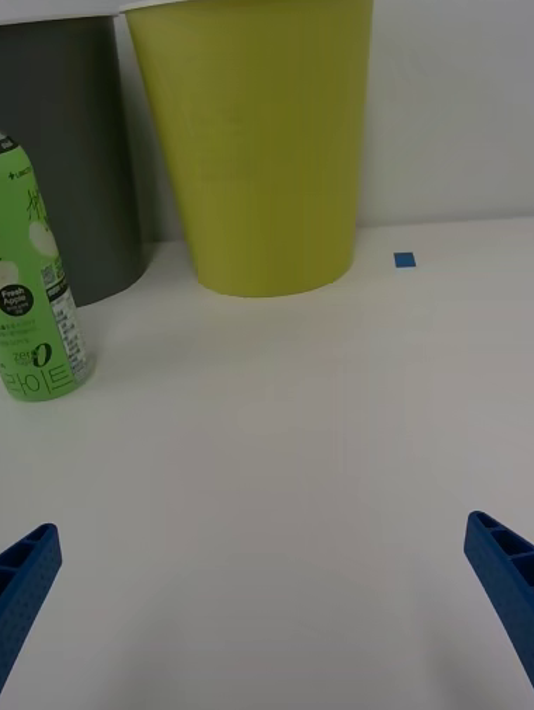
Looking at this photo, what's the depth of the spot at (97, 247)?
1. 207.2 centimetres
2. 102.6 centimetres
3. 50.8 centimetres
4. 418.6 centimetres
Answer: 3
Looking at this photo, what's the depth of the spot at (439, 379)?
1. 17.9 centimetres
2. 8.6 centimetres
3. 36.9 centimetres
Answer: 3
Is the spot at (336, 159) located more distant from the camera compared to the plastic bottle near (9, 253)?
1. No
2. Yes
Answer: 2
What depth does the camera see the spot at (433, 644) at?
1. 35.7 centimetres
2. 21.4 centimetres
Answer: 2
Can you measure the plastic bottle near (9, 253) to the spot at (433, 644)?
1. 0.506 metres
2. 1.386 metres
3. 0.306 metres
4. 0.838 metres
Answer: 3
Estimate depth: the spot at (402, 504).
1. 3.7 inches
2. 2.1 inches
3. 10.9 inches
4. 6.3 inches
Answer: 3
